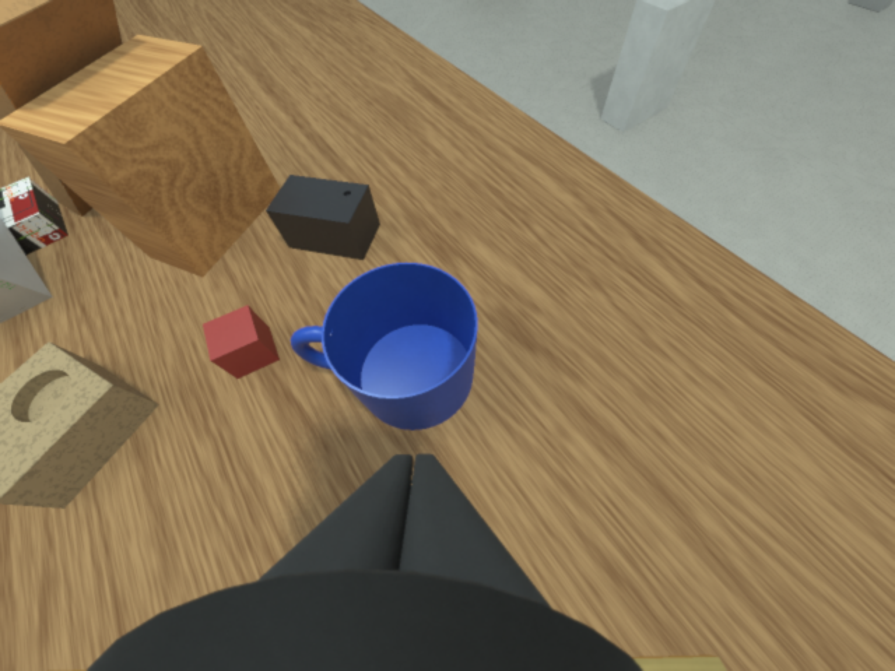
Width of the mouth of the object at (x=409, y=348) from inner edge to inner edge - 3.3 inches
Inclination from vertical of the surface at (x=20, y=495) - 0 deg
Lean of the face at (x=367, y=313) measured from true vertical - 2 deg
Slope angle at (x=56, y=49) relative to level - 49 deg
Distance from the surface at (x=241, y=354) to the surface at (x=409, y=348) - 4.6 inches
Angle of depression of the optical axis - 61 deg
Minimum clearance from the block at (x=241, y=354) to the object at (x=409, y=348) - 1.3 inches
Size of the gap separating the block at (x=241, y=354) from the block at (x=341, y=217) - 3.2 inches
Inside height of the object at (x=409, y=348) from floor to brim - 2.7 inches
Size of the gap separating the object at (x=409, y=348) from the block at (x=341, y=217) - 3.0 inches
